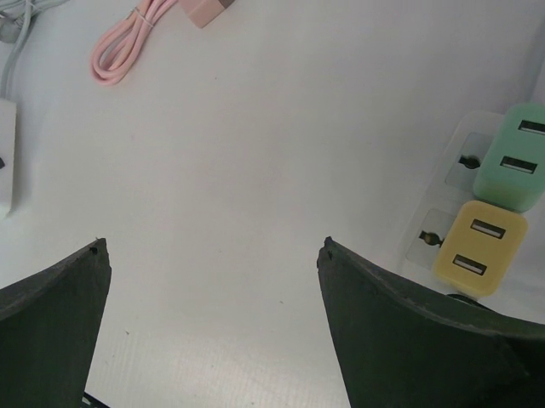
Hand placement for shoving the yellow plug away from the gripper: right or left side of it, from the camera's view?
Left.
To approach the green USB charger from its side facing away from the gripper, should you come in from the right or left, in the camera's view?
Right.
After spinning the image a half circle, would the yellow plug lie right or left of centre?
Left.
